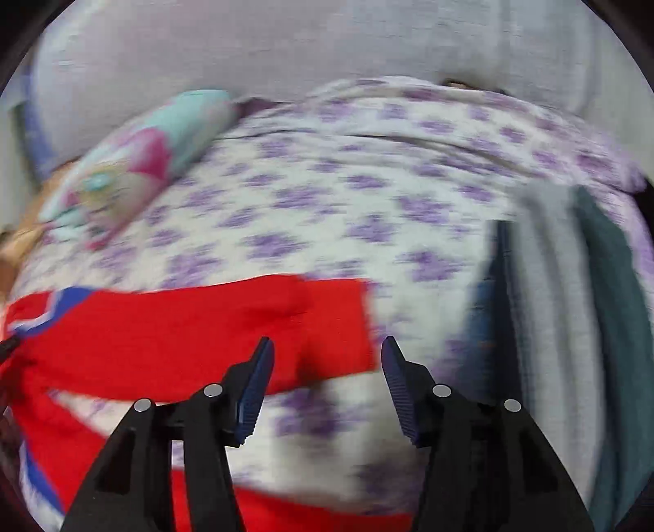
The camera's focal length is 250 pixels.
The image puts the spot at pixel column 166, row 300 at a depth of 193 millimetres.
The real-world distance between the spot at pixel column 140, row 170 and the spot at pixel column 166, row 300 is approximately 256 millimetres.
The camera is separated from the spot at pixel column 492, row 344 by 139 millimetres.
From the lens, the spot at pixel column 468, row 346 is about 149 millimetres away.
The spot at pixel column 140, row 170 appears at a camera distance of 285 millimetres.
